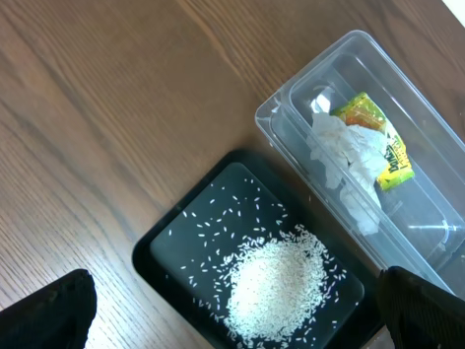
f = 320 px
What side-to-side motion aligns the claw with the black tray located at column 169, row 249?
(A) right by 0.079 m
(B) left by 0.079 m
B
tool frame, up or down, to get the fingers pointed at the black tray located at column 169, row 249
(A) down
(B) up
A
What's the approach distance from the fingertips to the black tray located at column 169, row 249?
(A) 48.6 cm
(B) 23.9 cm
B
